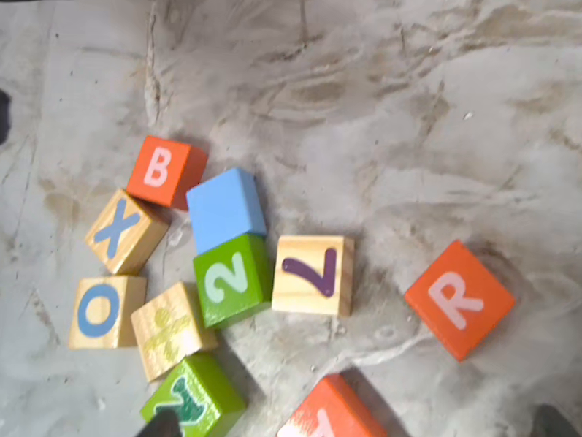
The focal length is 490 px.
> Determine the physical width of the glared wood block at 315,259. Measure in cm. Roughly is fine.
around 3 centimeters
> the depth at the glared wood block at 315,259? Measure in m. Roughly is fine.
around 0.20 meters
